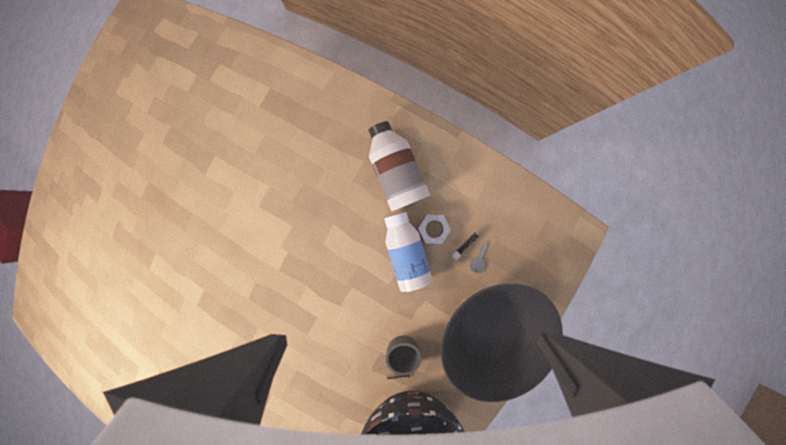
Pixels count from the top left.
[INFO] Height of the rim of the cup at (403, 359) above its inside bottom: 0.033 m
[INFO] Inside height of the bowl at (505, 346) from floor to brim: 0.067 m
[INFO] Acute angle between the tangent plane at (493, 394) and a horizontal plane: 72 deg
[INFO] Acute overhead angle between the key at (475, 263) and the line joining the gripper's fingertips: 70 deg
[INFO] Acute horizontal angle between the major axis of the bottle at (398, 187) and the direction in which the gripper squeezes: 67 deg
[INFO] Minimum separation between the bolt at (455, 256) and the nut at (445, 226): 0.018 m
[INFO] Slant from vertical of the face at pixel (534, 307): 31 deg
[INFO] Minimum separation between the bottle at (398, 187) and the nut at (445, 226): 0.022 m
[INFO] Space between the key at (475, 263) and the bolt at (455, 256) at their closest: 0.013 m
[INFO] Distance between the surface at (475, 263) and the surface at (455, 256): 0.035 m
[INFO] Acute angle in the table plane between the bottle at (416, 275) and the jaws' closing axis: 73 deg
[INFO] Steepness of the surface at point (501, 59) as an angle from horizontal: 90 deg
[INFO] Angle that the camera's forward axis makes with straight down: 2 deg
